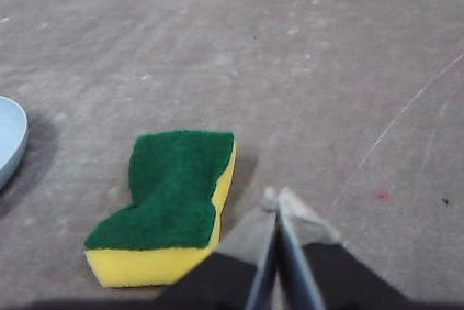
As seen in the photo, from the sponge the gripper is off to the right.
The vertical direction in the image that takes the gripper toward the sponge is down.
